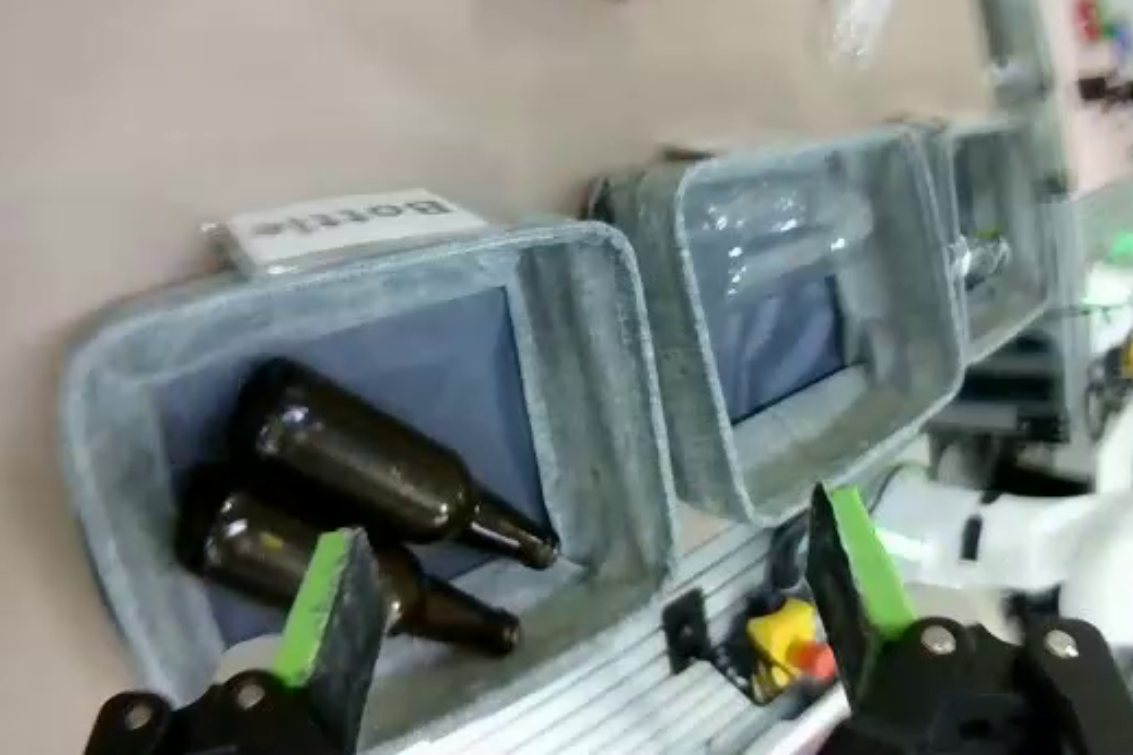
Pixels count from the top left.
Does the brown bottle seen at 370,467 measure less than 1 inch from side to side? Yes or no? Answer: no
